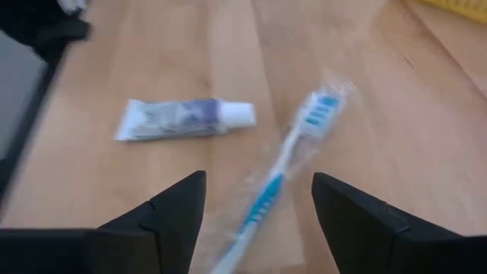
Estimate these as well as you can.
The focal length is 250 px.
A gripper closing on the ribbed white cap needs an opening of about 0.9 inches.
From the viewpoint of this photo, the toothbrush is 6.3 inches away.
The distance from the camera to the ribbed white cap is 6.3 inches.
